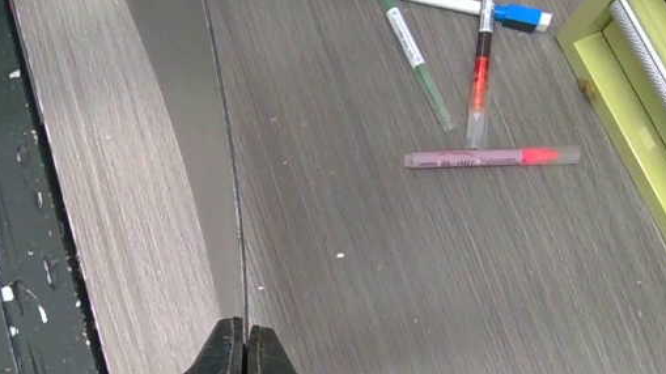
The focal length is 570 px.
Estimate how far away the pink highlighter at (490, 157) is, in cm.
38.9
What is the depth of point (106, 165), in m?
0.442
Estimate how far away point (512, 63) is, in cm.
41.0
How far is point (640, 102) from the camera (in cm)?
37.8
